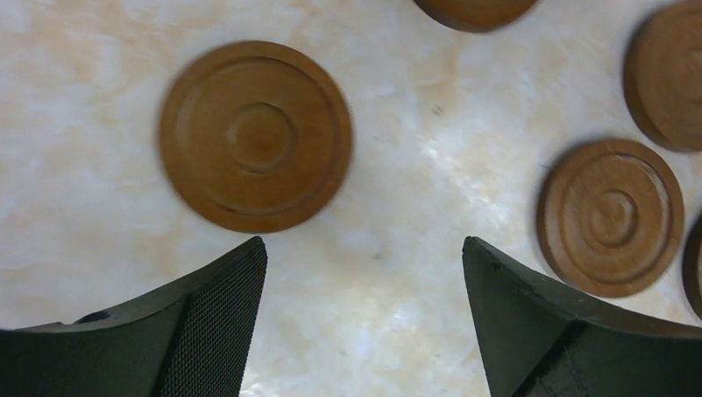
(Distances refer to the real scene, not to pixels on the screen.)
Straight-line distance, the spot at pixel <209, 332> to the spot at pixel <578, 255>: 240 mm.
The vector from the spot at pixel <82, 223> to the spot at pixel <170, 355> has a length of 178 mm.
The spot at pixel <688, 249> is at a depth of 265 mm.
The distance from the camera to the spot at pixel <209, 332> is 95 mm.
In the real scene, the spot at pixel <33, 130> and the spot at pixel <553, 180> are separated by 309 mm, point to point.
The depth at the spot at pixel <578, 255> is 245 mm.
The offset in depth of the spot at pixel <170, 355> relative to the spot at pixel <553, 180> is -167 mm.
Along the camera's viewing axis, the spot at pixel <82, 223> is 213 mm out.
